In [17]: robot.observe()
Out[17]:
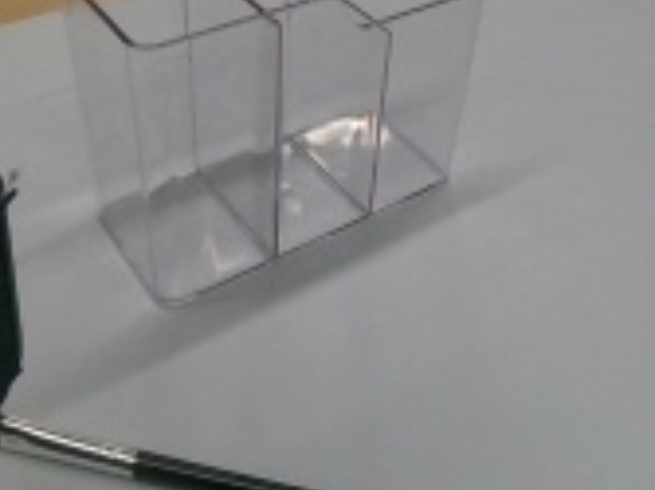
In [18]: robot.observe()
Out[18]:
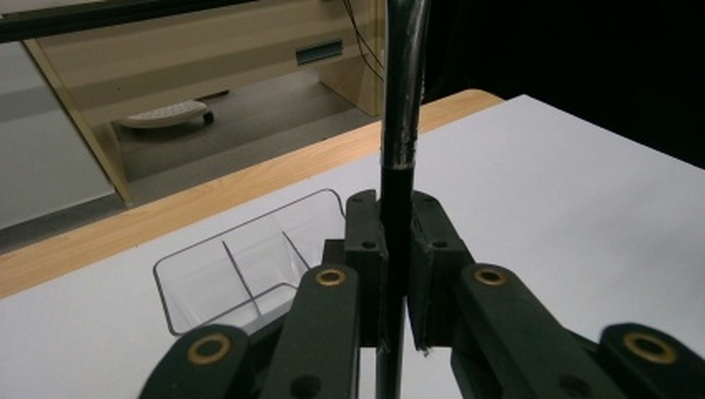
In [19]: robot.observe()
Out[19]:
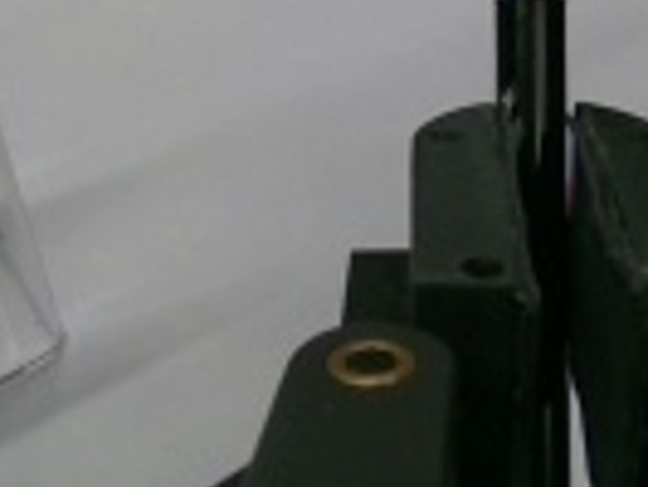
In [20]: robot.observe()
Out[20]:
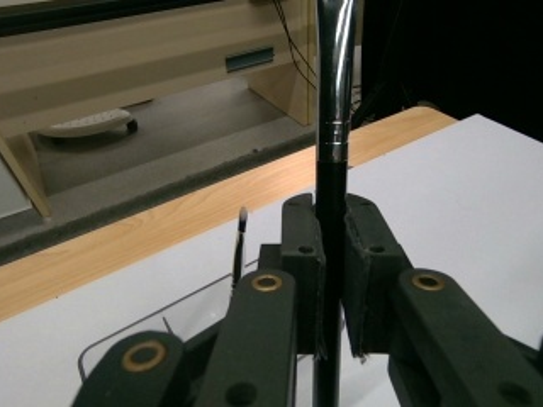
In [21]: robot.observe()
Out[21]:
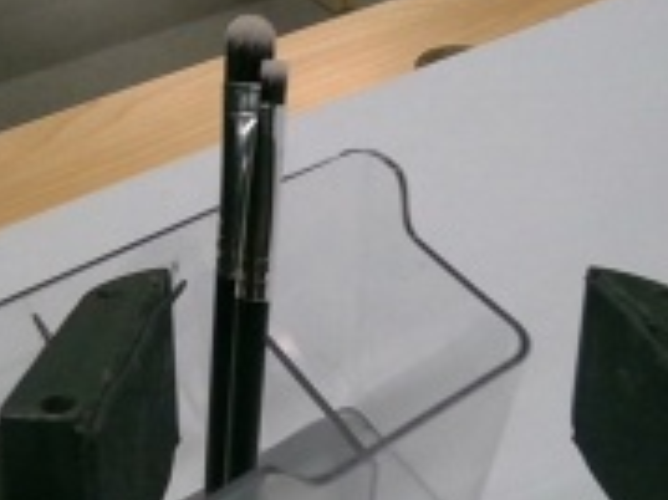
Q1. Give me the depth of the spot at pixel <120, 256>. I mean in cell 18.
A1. 0.360 meters

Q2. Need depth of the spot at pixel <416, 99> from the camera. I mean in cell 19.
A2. 0.326 meters

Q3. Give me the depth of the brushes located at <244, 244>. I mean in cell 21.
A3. 0.168 meters

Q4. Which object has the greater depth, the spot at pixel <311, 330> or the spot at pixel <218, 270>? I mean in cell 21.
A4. The spot at pixel <311, 330>

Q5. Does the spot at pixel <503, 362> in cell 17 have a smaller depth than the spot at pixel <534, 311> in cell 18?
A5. Nope

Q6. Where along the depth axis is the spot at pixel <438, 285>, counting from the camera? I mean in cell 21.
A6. 0.186 meters

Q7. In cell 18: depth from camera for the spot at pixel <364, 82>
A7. 1.752 meters

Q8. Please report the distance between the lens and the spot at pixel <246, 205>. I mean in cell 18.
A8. 0.412 meters

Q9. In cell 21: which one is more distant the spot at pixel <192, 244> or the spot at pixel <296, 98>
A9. The spot at pixel <296, 98>

